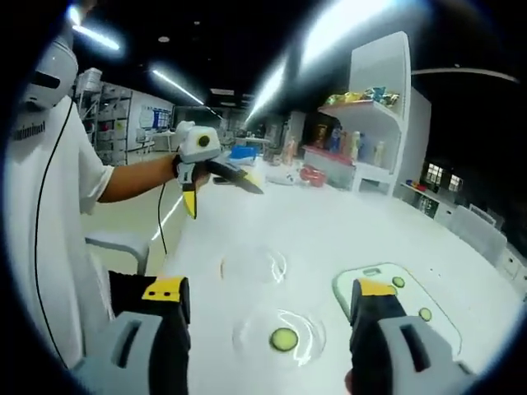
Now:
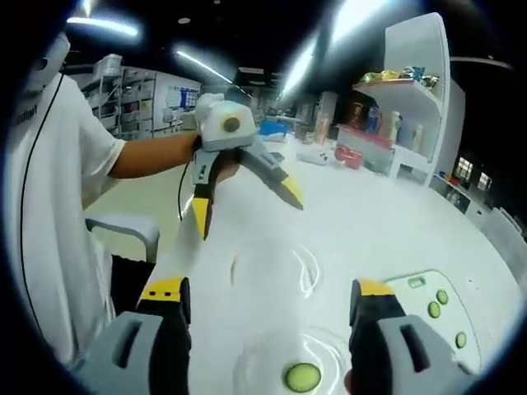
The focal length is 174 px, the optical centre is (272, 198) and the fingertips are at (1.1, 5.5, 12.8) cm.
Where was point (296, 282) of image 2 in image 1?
[270, 273]
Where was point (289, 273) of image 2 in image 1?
[265, 267]
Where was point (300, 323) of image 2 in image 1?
[277, 301]
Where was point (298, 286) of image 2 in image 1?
[272, 275]
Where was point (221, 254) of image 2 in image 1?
[211, 258]
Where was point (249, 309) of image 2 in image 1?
[238, 294]
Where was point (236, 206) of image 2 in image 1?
[217, 218]
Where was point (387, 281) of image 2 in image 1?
[344, 272]
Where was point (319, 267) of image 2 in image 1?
[287, 262]
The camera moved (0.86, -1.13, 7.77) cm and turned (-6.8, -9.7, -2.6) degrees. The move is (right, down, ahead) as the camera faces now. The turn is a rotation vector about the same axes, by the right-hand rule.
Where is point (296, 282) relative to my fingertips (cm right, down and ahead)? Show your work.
Match in image 1: (270, 273)
Lens distortion: too large to triangulate
Depth by eye ~ 19.1 cm
Right of the camera ~ 2.9 cm
Down from the camera ~ 10.2 cm
From the fingertips = (right, down, depth) - fingertips = (2.9, 10.2, 19.1) - (1.1, 5.5, 12.8) = (1.8, 4.7, 6.3) cm
Between the fingers? no
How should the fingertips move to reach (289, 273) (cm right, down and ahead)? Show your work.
Match in image 1: (265, 267)
Lens distortion: small
Without the rotation = (265, 267) rotated by (6.8, 9.7, 2.6) degrees = (292, 245)
Shift in y = 245 - 273 = -28 px
Pixels from centre = 245 - 198 = 47 px
Depth = (focal length * move down - pixels from centre * move ahead) / shift = (174 * (-1.13) - 47 * 7.77) / (-28) = (-196.62 - 365.19) / (-28) = -561.81 / (-28) = 20.1 cm
Right of the camera ~ 2.1 cm
Down from the camera ~ 9.4 cm
From the fingertips = (right, down, depth) - fingertips = (2.1, 9.4, 20.1) - (1.1, 5.5, 12.8) = (1.0, 3.9, 7.3) cm
Between the fingers? no
